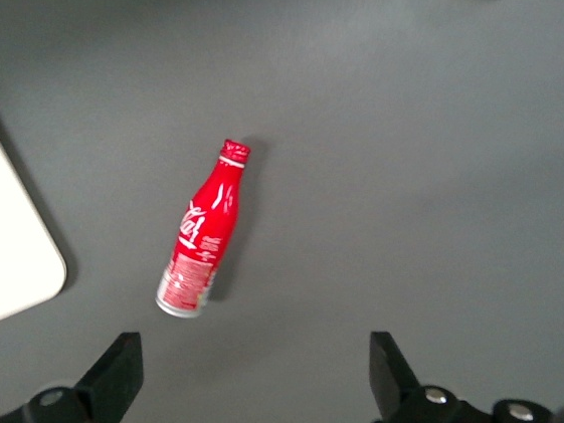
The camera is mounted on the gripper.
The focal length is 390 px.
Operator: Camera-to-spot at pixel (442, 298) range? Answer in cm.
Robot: Looks like 44.9 centimetres.
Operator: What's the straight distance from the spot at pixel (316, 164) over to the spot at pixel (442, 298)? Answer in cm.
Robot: About 21.5 centimetres, straight-line.
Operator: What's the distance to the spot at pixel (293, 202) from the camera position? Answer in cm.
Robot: The depth is 43.1 centimetres.
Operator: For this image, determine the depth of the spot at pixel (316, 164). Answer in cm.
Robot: 42.2 centimetres, roughly.
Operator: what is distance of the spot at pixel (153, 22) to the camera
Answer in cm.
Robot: Looks like 39.2 centimetres.
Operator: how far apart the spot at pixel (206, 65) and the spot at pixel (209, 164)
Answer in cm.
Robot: roughly 10.3 centimetres
